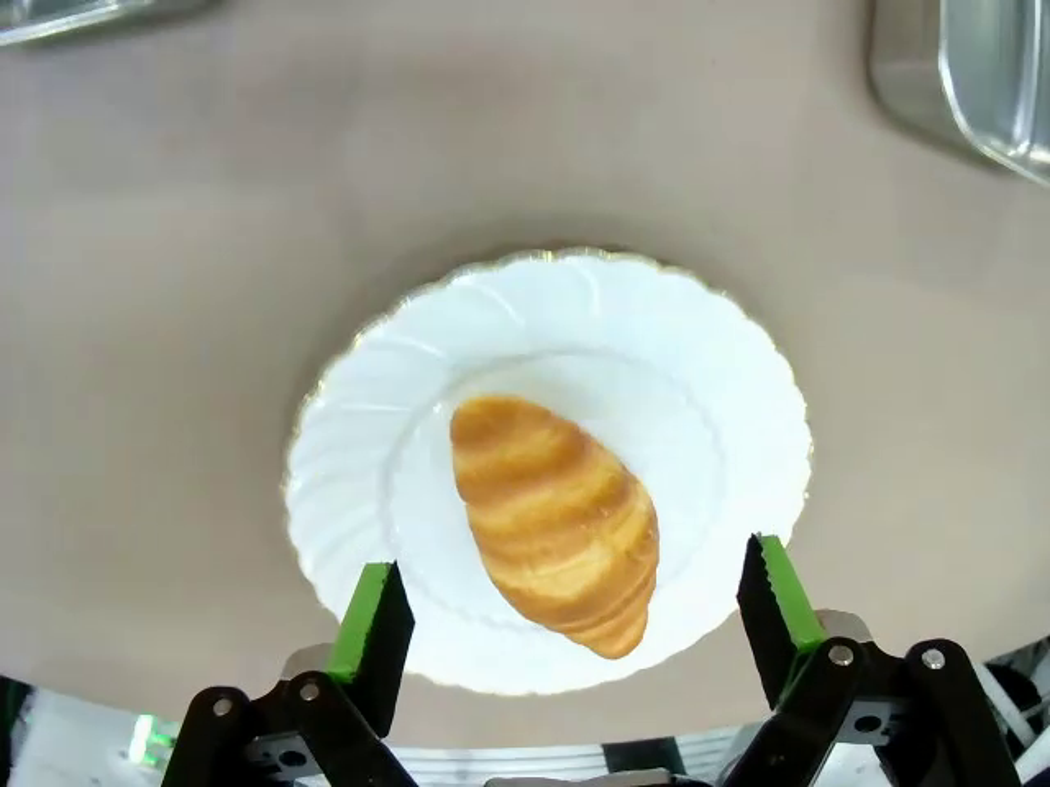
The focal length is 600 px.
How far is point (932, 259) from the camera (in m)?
0.224
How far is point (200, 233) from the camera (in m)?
0.187
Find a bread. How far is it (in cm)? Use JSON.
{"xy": [563, 520], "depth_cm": 20.6}
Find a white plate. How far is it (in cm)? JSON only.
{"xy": [614, 340], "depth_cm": 21.2}
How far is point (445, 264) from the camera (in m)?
0.205
